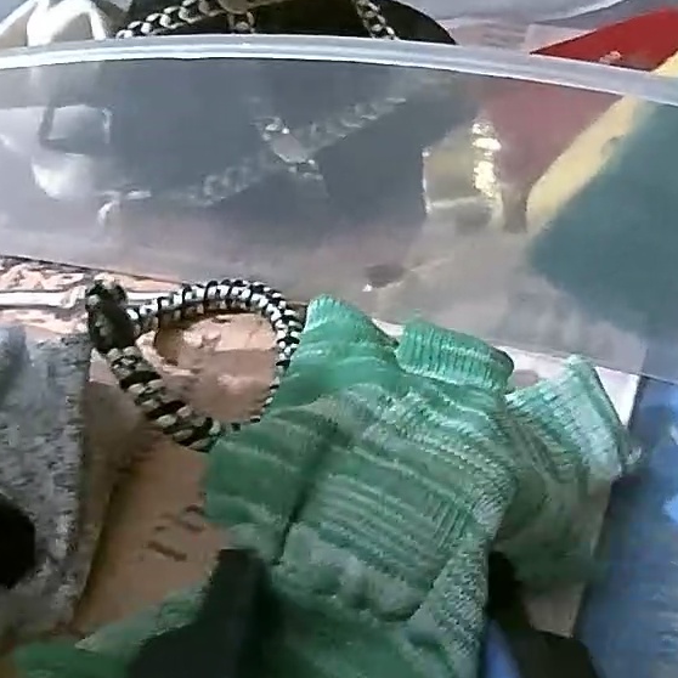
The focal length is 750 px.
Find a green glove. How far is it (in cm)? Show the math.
Pixel: (377, 489)
Edge pixels: (205, 482), (477, 675)
Size in the image = sqrt((477 - 205)^2 + (675 - 482)^2) = 334 px
True size: about 5.0 cm
Distance = focal length * true size / size in the image = 750 * 5.0 / 334 = 11.2 cm
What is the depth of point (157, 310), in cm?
18.5
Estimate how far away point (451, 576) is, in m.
0.103
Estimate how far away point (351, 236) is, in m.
0.158
